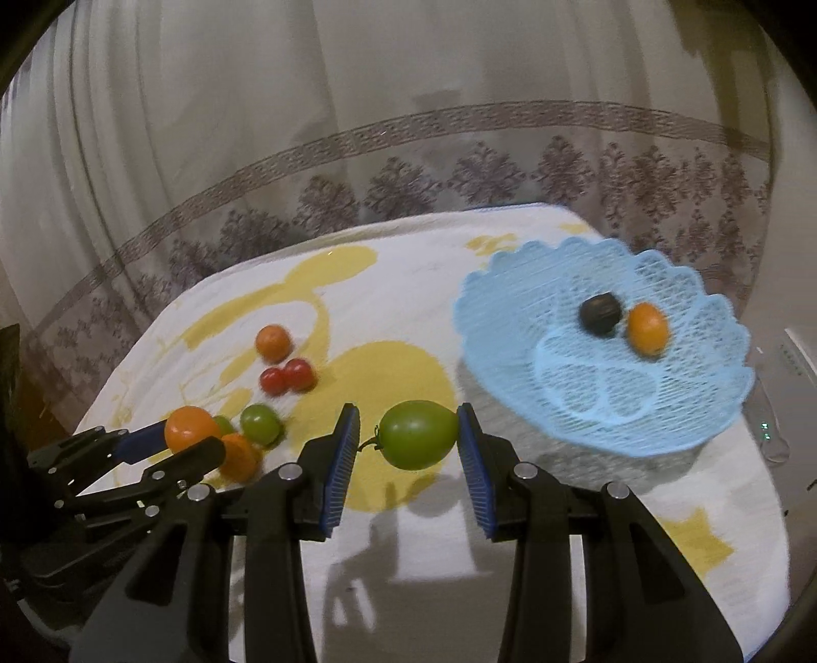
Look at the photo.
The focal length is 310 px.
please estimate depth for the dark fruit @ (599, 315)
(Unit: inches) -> 8.4 inches
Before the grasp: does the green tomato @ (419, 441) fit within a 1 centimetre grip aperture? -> no
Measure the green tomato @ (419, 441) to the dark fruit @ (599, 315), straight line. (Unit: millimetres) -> 190 millimetres
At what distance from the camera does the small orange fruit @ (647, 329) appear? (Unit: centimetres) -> 18.2 centimetres
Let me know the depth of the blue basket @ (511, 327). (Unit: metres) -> 0.233 metres
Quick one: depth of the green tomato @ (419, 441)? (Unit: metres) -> 0.109 metres
